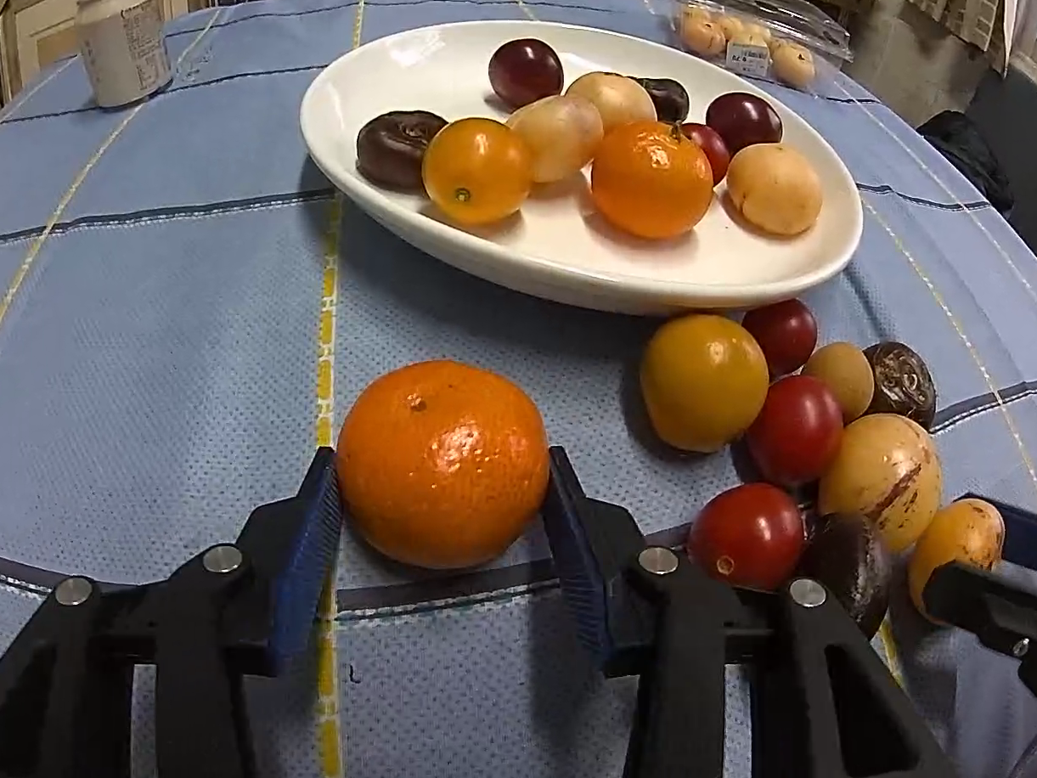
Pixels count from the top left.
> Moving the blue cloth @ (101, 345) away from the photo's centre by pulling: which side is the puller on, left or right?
Left
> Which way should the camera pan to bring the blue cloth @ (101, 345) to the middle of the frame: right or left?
Left
